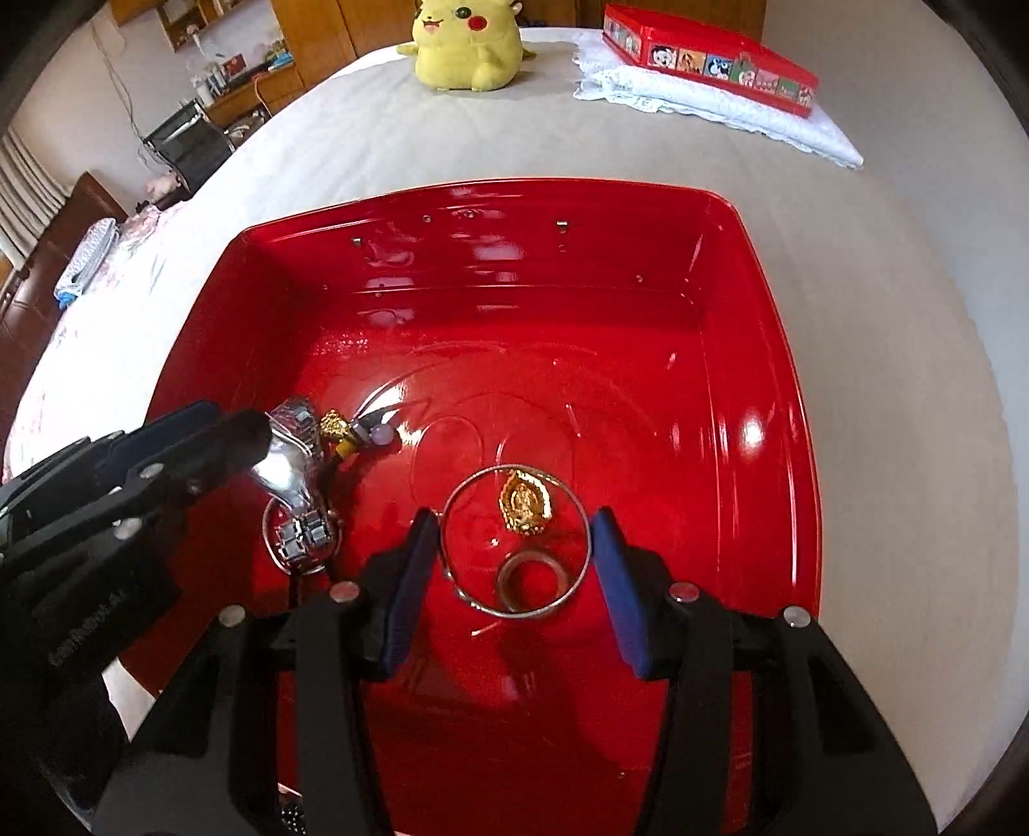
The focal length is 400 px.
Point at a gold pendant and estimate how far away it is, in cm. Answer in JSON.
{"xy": [525, 501], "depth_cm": 15.3}
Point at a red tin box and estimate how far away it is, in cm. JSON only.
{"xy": [753, 270], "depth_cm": 11.4}
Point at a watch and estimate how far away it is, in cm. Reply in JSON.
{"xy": [295, 475], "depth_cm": 15.4}
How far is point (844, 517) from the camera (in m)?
0.136
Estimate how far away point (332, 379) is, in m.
0.193
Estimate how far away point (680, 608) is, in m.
0.071
